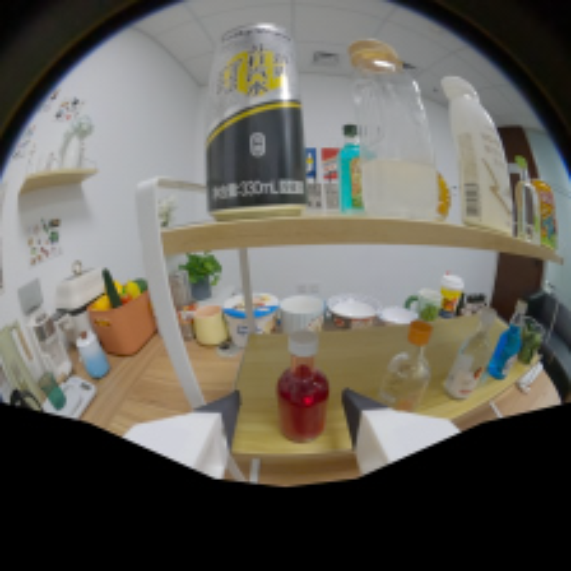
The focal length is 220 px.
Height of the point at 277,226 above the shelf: 166 millimetres.
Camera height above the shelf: 172 millimetres.
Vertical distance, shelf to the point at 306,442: 0 millimetres.
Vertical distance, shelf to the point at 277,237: 162 millimetres.
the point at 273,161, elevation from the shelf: 196 millimetres.
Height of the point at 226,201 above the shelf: 179 millimetres.
